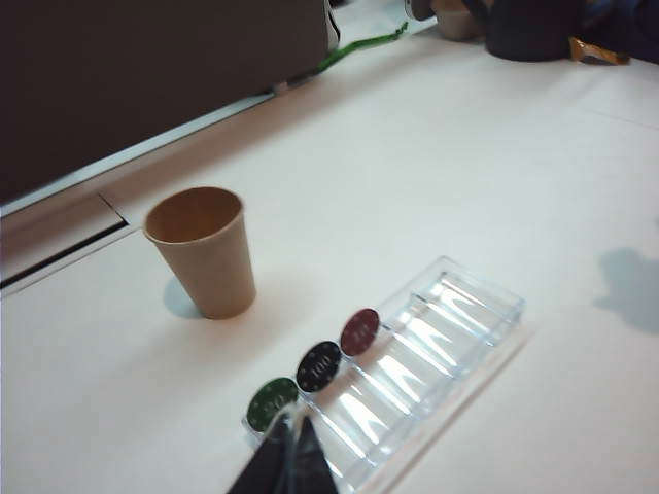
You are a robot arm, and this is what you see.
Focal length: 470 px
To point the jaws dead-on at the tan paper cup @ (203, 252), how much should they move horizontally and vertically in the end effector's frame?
Move 0.090 meters to the left and 0.087 meters down.
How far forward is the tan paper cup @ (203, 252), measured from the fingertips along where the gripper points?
About 0.227 meters.
